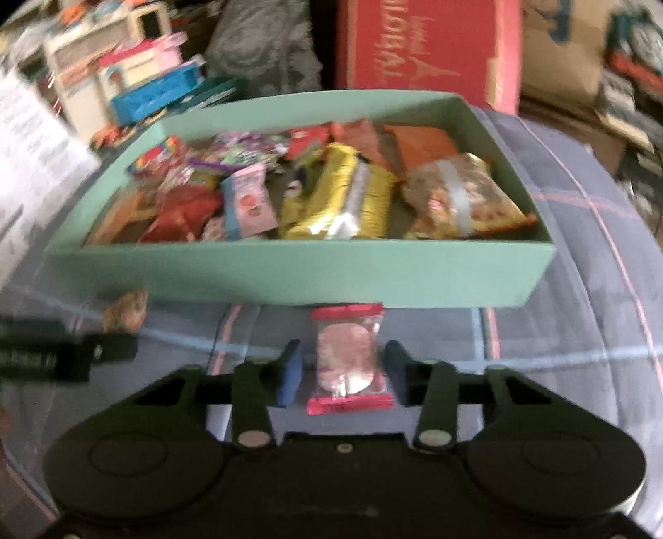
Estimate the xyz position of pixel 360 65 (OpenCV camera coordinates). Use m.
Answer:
(0.031, -0.383, 0.476)

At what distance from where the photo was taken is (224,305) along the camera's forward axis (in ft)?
0.65

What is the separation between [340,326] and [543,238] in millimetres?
123

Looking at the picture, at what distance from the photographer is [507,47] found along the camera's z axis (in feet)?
1.23

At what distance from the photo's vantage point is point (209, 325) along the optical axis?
0.618 ft

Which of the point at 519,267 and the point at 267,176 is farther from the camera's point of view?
the point at 267,176

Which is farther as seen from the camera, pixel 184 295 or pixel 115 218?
pixel 115 218

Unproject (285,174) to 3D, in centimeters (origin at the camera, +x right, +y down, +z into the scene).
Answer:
(-5.2, -8.8, 26.2)

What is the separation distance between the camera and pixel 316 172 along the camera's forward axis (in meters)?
0.25

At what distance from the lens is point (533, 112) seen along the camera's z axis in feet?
1.57

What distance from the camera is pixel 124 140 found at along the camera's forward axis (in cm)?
57.9

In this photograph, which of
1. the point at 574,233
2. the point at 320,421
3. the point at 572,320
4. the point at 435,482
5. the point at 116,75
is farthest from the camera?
the point at 116,75

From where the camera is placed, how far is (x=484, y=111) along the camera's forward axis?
393mm

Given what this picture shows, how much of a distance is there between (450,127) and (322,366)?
298 mm

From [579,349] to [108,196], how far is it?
0.44 m

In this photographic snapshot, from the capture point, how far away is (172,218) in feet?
0.66

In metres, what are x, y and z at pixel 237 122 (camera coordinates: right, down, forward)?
(-0.129, -0.183, 0.327)

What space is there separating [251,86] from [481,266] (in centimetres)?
103.8

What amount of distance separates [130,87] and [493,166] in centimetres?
93.7

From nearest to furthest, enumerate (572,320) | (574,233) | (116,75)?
(572,320), (574,233), (116,75)

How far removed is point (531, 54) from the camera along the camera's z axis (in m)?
0.41

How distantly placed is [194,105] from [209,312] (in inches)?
31.40

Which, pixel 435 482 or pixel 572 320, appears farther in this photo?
pixel 572 320
